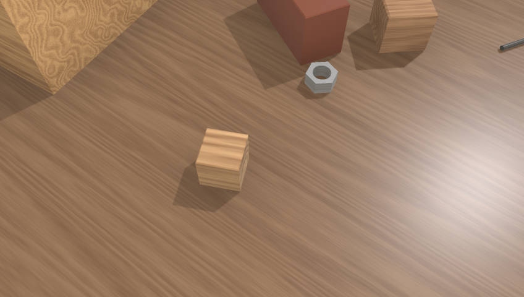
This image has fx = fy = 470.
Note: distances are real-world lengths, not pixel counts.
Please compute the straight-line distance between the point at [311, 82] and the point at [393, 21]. 0.069 metres
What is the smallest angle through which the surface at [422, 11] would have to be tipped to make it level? 1 deg
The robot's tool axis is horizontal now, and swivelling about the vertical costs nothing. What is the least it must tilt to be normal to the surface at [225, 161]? 90 deg
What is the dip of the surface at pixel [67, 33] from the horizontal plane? 90 deg
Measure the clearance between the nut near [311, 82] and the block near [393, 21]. 0.042 metres
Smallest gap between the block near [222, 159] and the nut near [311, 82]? 0.067 metres
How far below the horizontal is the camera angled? 57 deg
